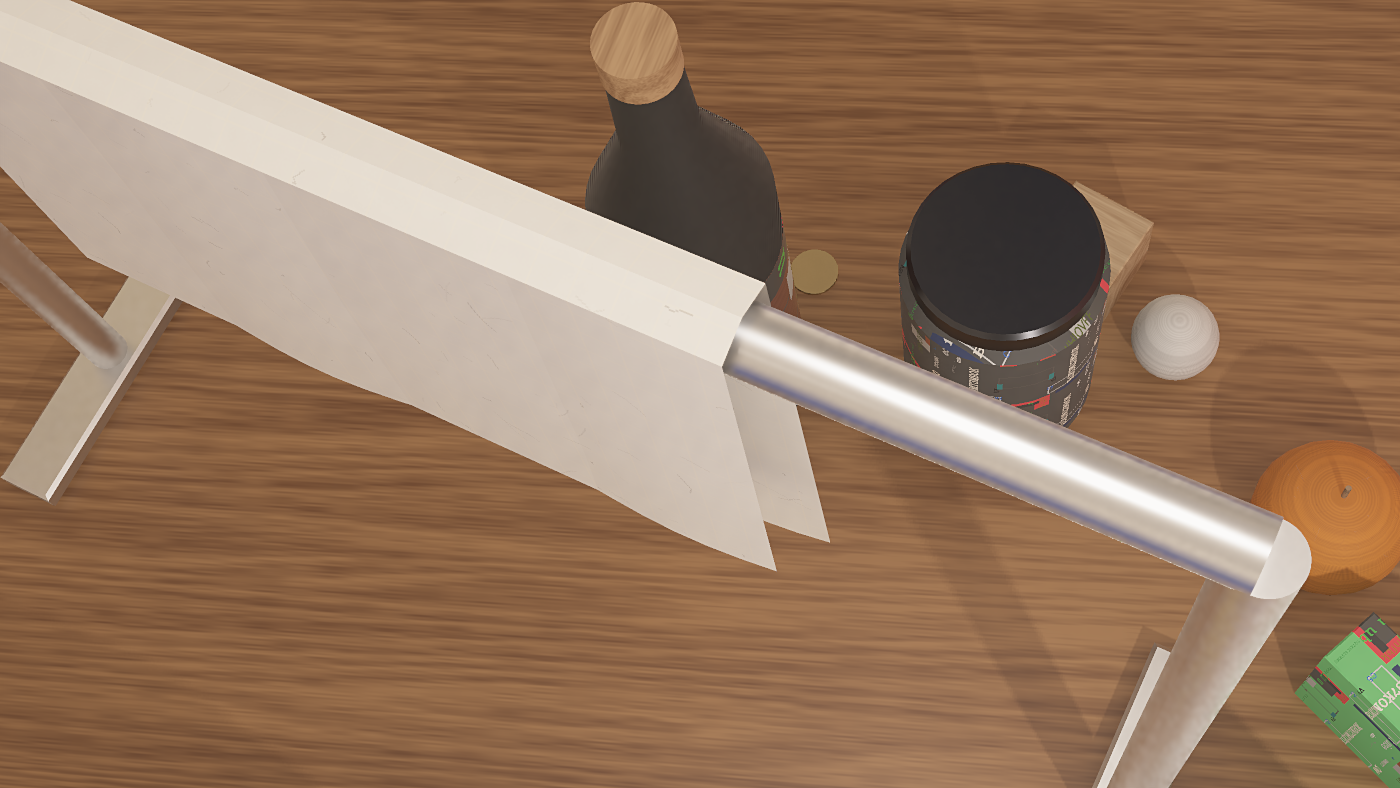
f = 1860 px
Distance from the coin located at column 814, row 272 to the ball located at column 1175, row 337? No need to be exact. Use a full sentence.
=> The coin located at column 814, row 272 lies at a distance from the ball located at column 1175, row 337 of about 18 centimeters.
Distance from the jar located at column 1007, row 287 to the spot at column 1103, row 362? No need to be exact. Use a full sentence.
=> The jar located at column 1007, row 287 lies at a distance from the spot at column 1103, row 362 of about 15 centimeters.
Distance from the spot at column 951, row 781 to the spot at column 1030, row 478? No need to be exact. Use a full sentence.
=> The spot at column 951, row 781 lies at a distance from the spot at column 1030, row 478 of about 43 centimeters.
